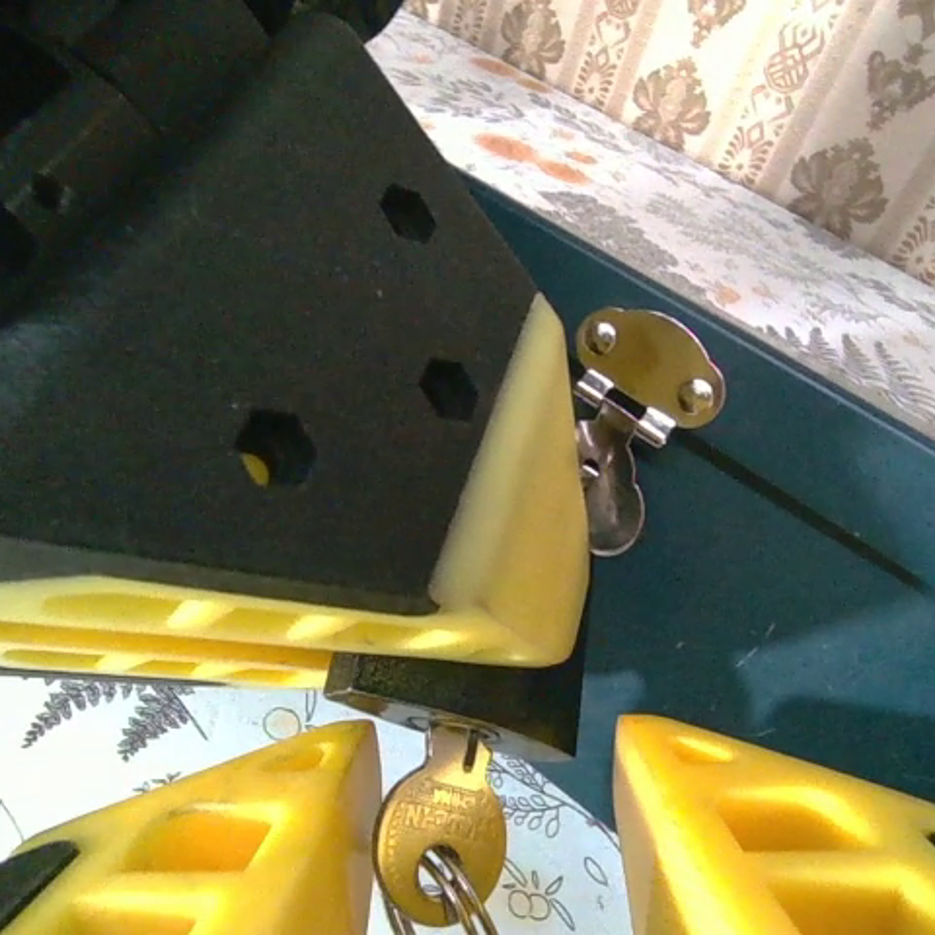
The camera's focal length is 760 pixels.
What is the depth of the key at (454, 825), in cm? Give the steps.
Physical size ≈ 1.5 cm
Endpoints: (376, 825), (503, 825)
Size in pixels = 503 − 376 = 127 px
Depth = focal length × physical size / size in pixels = 760 × 1.5 / 127 = 9.0 cm
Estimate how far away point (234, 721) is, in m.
0.168
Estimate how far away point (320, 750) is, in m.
0.082
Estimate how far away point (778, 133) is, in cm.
53.0
